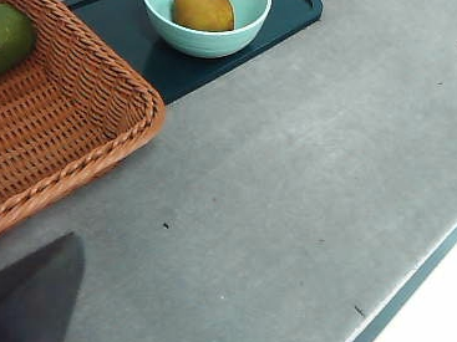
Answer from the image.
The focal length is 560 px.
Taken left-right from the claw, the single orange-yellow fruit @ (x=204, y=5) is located 8.6 centimetres to the left.
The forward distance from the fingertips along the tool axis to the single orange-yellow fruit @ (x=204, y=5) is 43.1 centimetres.
